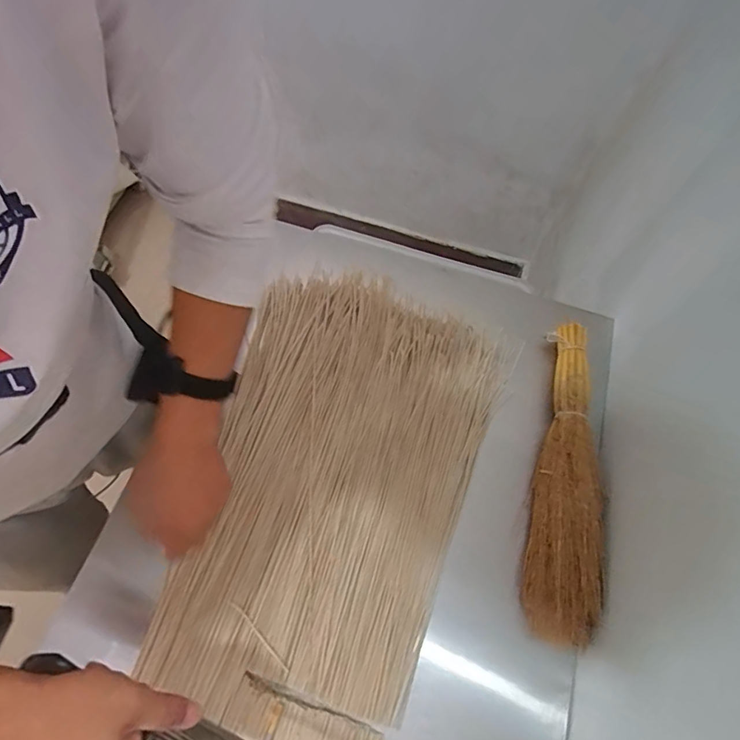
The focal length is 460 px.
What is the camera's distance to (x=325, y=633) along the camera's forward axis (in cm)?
52.4

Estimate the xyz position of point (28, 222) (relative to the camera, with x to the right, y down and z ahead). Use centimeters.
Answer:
(-17.7, -7.6, 23.9)

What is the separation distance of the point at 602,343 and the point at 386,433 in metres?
0.393

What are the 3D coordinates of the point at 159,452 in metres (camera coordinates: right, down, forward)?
(-0.199, 0.078, 0.433)

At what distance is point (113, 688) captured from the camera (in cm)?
33.5

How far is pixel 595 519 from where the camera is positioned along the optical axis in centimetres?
54.7

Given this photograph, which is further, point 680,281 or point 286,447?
point 680,281

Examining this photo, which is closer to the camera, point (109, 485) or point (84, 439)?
point (84, 439)

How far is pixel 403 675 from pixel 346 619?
0.303 ft

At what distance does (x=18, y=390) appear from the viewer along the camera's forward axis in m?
0.303

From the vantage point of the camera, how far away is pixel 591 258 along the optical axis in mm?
1387

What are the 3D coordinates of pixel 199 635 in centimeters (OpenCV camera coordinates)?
(-19.1, 29.6, 50.8)

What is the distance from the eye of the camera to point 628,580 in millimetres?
1063

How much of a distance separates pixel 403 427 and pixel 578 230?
1017 millimetres

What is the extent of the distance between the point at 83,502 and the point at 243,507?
15.66 inches

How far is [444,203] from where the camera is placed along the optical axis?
59.45 inches

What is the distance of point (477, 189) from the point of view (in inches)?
55.05

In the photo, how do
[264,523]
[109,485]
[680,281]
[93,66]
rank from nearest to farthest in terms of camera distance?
[93,66], [264,523], [109,485], [680,281]

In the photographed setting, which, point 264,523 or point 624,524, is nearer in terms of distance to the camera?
point 264,523

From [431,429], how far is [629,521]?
0.709 meters

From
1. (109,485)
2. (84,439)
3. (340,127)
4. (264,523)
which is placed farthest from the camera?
(340,127)

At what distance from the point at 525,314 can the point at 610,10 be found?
421 millimetres

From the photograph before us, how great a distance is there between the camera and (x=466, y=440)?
2.045 ft
